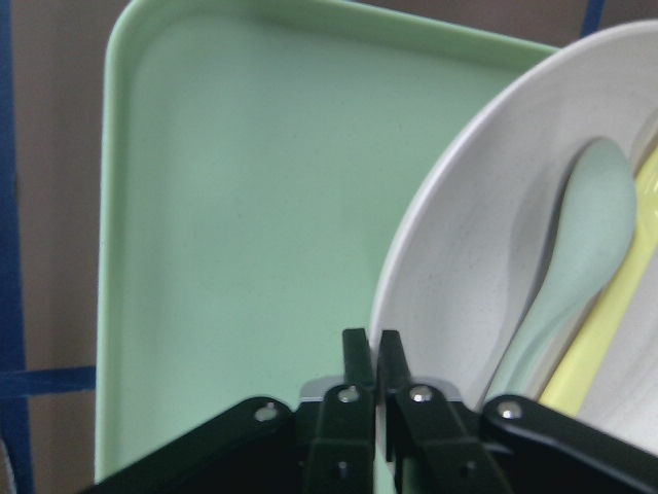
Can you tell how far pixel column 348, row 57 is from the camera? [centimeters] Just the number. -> 19.8
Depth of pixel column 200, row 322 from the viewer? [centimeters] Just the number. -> 20.2
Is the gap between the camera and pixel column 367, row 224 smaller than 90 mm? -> Nope
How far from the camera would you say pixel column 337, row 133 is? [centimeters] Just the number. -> 20.3
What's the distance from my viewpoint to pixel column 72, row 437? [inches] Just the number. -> 7.8
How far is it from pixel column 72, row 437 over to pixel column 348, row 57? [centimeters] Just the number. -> 19.3
